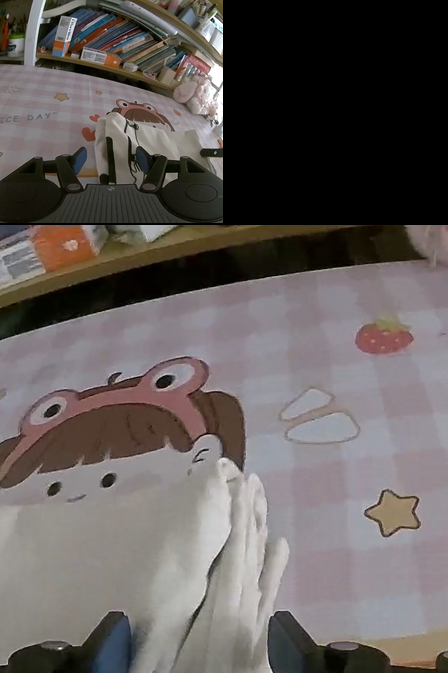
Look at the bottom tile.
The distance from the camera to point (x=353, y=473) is 9.6 inches.
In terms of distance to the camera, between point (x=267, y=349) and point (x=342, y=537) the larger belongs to point (x=267, y=349).
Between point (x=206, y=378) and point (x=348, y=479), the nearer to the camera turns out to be point (x=348, y=479).
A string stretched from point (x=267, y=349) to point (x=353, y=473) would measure 4.8 inches.
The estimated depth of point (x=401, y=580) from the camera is 7.8 inches.
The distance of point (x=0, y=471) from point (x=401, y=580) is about 10.1 inches.
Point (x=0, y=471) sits 12.6 inches from the camera.
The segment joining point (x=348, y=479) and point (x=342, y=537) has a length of 1.3 inches.
